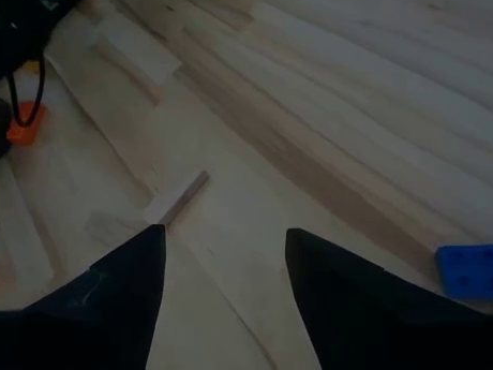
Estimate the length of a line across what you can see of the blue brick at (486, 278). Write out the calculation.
Real size ≈ 3.4 cm
Opposite edges: (485, 245), (487, 300)
Size in the image = √((487 − 485)² + (300 − 245)²) = 55 px
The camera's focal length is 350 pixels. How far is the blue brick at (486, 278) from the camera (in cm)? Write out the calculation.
Depth = focal length × real size / size in the image = 350 × 3.4 / 55 = 21.6 cm
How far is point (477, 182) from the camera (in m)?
0.252
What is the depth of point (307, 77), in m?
0.350
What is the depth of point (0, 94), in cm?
59.7
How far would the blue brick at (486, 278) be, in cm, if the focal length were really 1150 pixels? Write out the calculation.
Depth = focal length × real size / size in the image = 1150 × 3.4 / 55 = 71.1 cm
